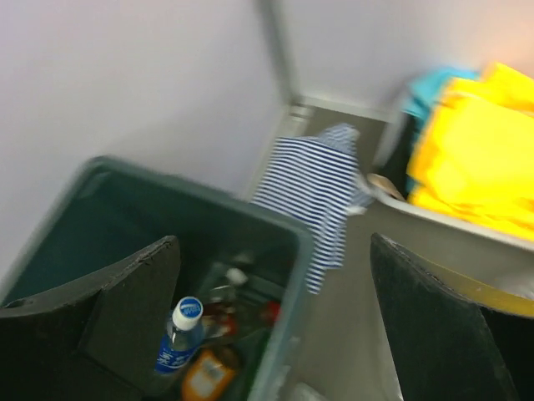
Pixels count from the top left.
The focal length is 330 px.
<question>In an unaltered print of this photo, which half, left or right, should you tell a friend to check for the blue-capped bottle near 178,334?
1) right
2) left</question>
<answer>2</answer>
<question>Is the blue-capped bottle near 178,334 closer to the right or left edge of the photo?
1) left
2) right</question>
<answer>1</answer>
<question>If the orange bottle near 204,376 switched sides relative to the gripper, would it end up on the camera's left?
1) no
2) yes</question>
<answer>1</answer>
